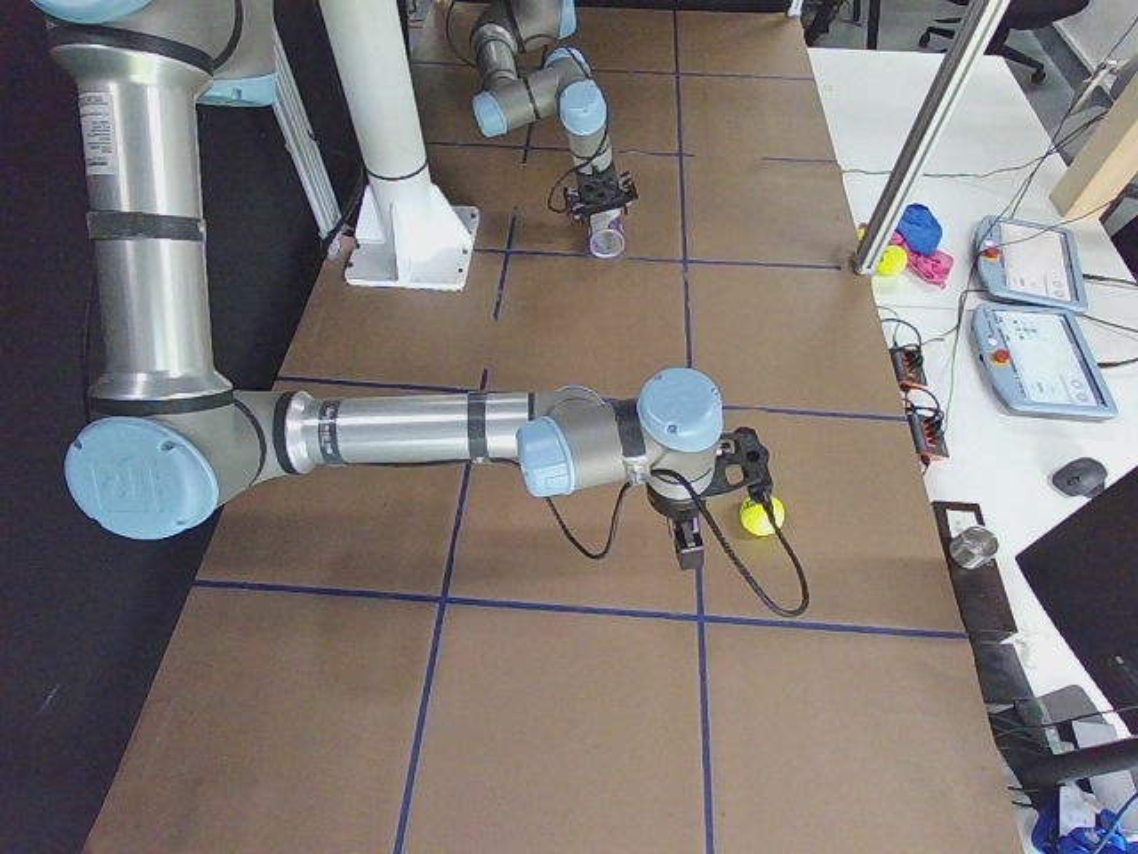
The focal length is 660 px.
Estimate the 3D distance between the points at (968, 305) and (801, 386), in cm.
58.7
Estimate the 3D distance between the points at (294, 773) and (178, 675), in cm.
23.5
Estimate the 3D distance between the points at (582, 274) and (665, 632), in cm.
78.9
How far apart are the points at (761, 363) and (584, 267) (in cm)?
44.1
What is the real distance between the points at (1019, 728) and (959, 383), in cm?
68.8
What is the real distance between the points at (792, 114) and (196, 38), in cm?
164.1
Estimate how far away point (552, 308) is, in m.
1.378
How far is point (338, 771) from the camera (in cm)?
88.7
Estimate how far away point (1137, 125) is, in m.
1.513
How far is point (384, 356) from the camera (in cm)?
130.3
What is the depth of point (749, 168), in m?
1.665
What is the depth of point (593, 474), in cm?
61.1
